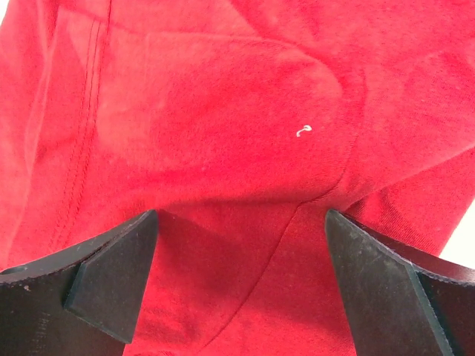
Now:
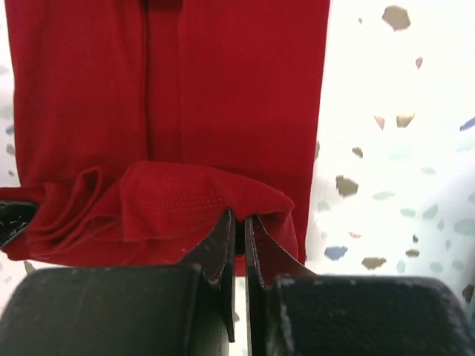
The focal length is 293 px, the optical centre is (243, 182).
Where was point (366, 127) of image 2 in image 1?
out of view
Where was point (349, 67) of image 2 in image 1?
out of view
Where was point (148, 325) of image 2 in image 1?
on the gripper
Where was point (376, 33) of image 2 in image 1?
out of view
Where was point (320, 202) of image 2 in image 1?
out of view
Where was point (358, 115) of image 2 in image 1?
out of view
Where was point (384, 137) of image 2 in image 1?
out of view
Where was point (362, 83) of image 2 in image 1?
out of view
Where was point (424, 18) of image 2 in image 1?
out of view
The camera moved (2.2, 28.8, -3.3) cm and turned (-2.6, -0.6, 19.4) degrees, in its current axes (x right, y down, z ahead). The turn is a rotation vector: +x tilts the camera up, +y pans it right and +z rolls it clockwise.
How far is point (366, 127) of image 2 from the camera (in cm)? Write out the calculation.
Match in image 1: out of view, so can't triangulate
Depth ≈ 22.3 cm
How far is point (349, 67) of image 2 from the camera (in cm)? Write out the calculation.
Match in image 1: out of view, so can't triangulate
Depth ≈ 21.7 cm
